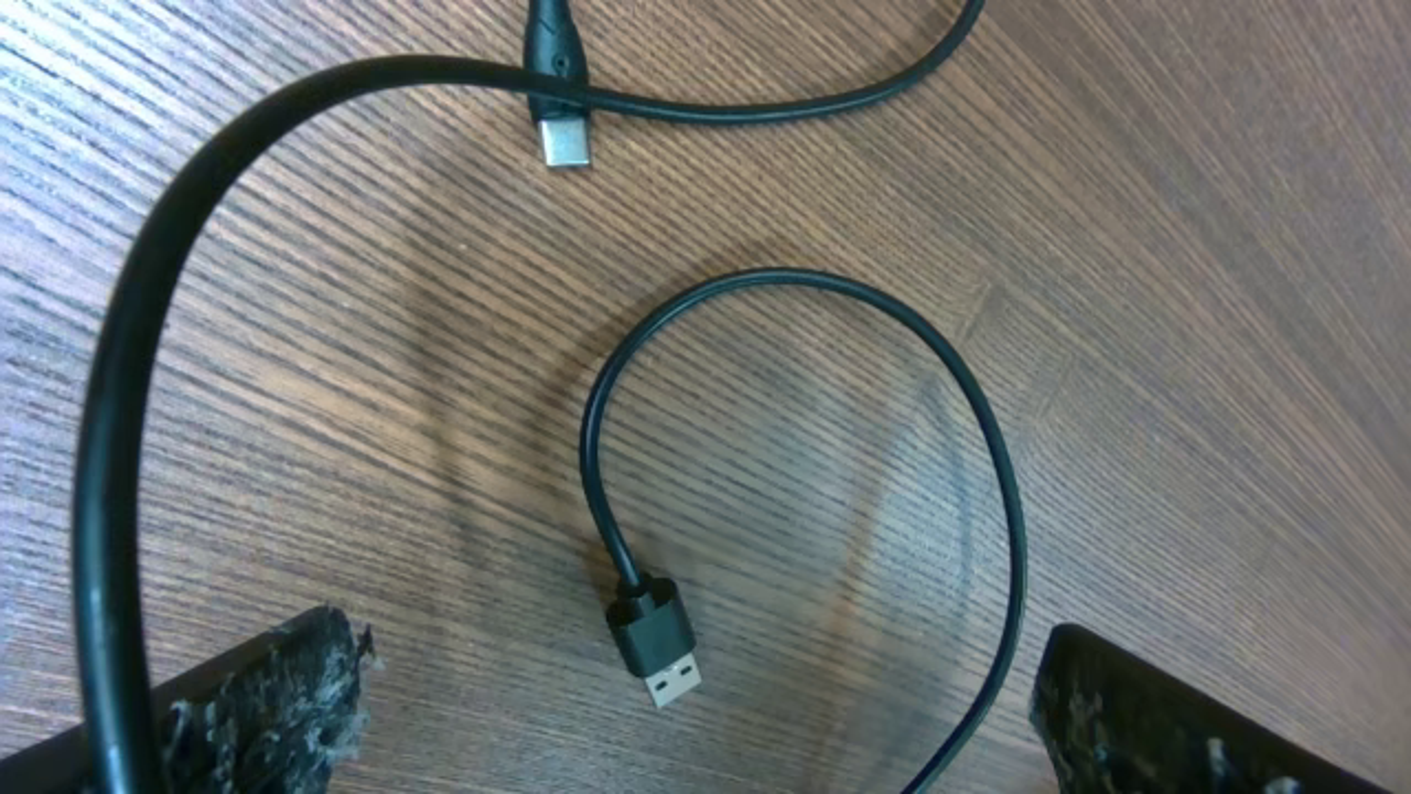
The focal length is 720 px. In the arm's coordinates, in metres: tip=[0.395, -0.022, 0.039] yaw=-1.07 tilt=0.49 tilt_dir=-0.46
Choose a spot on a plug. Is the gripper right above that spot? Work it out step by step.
Plug: pixel (649, 620)
Going straight down, the gripper lands at: (602, 531)
Gap right in the picture ≈ 0.008 m
Gap up in the picture ≈ -0.018 m
Picture right, in the arm's axes = (cos(yaw), sin(yaw)) = (cos(-1.07), sin(-1.07)) = (0.480, -0.877)
Picture up, in the arm's axes = (-sin(yaw), cos(yaw)) = (0.877, 0.480)
Move = gap right * picture right + gap up * picture up = 0.008 * (0.480, -0.877) + (-0.018) * (0.877, 0.480) = (-0.012, -0.016) m
New position = tip + move = (0.395, -0.022) + (-0.012, -0.016) = (0.383, -0.038) m
Length of the move = sqrt((-0.012)^2 + (-0.016)^2) = 0.02000 m
Lined up (within 0.02 m)? 0.02000 >= 0.02, so no
